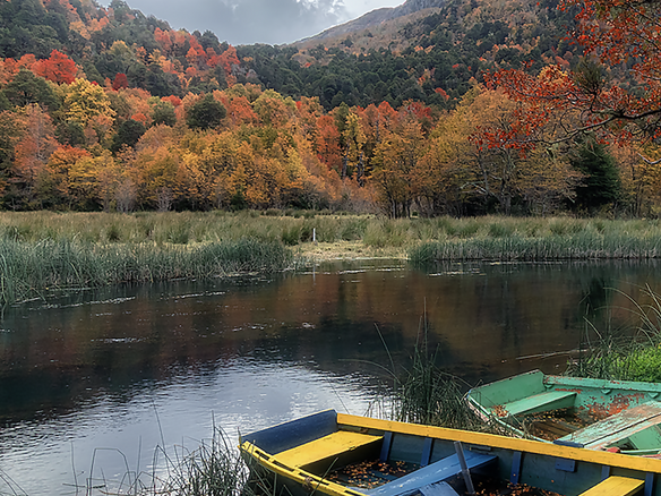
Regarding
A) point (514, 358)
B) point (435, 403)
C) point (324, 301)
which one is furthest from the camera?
point (324, 301)

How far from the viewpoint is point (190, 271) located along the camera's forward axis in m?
23.1

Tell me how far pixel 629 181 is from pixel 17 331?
36.0 metres

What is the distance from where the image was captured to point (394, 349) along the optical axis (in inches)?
515

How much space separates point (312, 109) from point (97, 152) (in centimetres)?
2648

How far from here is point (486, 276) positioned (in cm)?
2243

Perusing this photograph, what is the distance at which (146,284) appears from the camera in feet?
71.3

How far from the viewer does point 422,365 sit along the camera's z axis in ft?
28.3

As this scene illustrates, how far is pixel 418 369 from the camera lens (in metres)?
8.62

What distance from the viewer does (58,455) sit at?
8.77m

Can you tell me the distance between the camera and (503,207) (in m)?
41.7

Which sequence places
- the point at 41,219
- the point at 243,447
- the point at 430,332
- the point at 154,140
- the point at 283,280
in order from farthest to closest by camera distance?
the point at 154,140 > the point at 41,219 > the point at 283,280 > the point at 430,332 > the point at 243,447

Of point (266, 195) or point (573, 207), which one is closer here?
point (573, 207)

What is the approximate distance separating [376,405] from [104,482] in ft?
10.8

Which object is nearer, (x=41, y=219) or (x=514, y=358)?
(x=514, y=358)

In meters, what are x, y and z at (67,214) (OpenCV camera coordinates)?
(-11.30, -1.61, 34.87)

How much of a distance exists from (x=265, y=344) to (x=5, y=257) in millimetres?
8842

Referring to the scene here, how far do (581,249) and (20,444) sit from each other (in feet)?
72.7

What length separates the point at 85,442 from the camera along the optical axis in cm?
918

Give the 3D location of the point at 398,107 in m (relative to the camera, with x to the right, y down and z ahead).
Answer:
(7.44, -14.59, 71.11)

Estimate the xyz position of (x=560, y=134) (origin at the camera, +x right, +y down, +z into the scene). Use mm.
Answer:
(1238, -612, 3521)

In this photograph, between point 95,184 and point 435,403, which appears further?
point 95,184

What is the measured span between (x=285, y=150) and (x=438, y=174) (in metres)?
17.0
